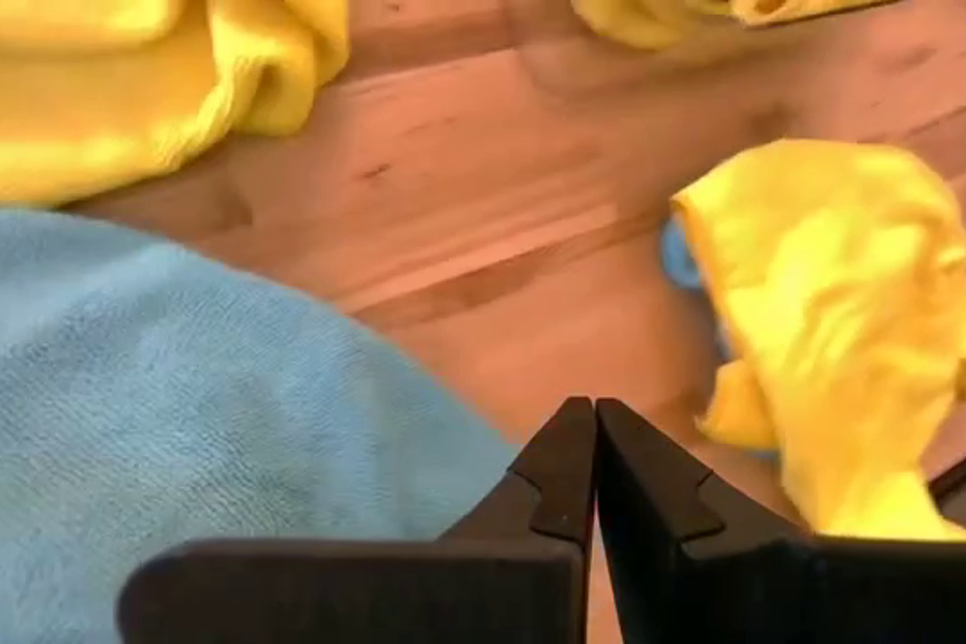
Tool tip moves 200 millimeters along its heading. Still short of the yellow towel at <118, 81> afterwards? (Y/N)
N
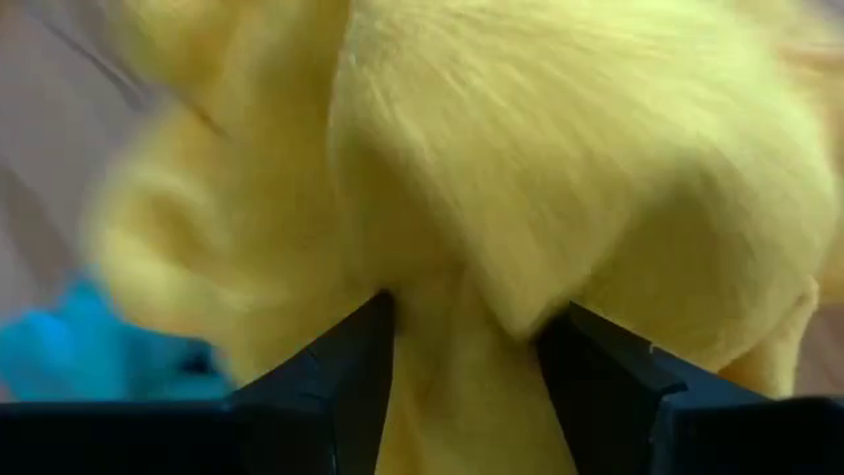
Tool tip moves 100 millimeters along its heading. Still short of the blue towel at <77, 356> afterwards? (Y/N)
N
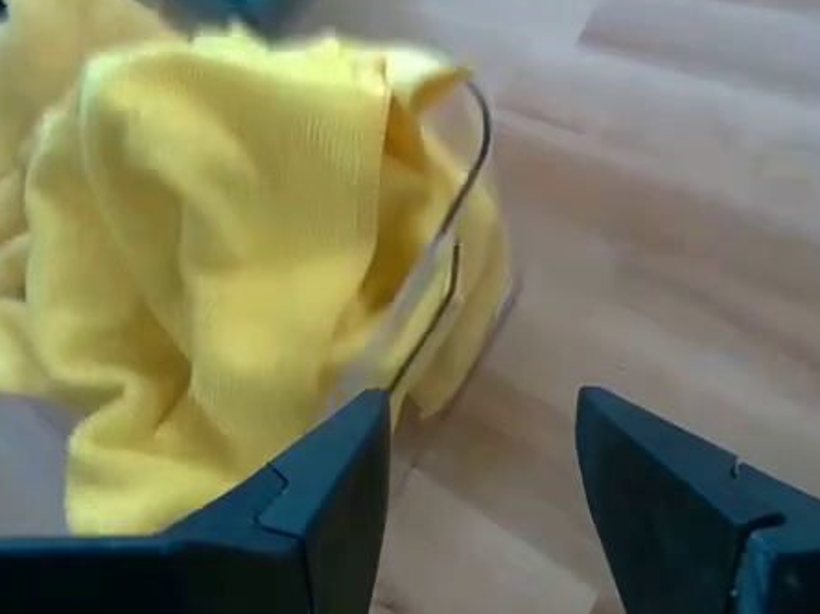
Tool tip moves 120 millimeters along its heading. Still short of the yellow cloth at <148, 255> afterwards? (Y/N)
N
